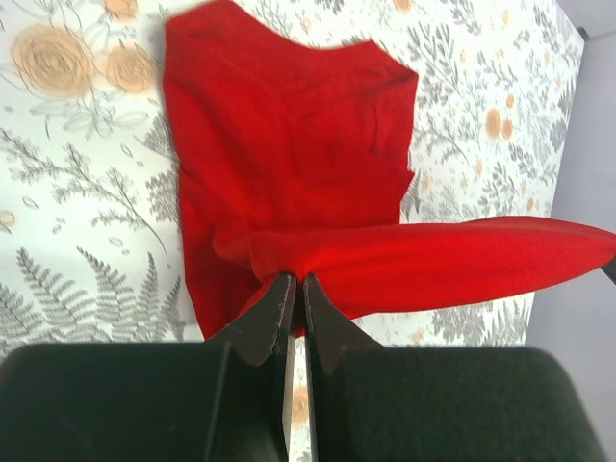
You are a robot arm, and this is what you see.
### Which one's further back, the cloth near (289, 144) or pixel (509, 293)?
the cloth near (289, 144)

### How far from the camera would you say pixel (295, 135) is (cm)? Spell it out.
thirty-one centimetres

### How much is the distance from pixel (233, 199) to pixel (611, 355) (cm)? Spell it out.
sixty-six centimetres

